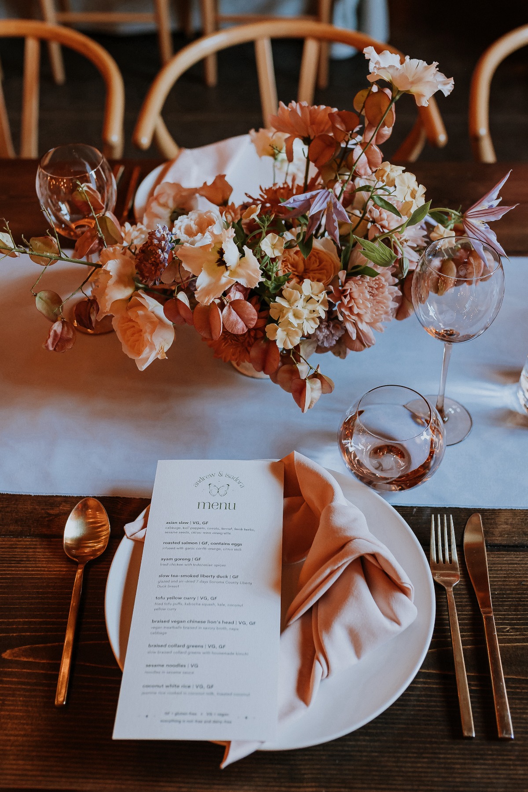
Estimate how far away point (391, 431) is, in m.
0.738
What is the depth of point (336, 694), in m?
0.600
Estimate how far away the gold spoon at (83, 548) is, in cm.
71.7
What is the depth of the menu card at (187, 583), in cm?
60.5
